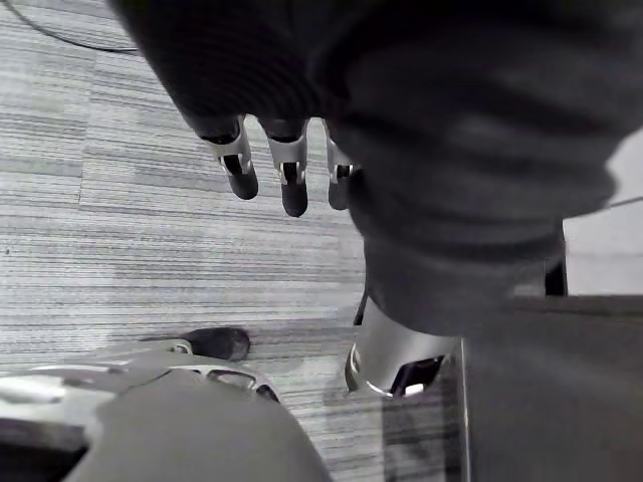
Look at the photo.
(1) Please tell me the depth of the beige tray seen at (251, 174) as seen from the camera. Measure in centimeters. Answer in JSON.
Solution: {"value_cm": null}
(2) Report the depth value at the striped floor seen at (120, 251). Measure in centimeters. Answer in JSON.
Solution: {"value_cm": 53.7}
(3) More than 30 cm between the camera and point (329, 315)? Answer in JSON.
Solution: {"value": true}
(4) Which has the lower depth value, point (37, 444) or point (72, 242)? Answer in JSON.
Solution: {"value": "point (37, 444)"}
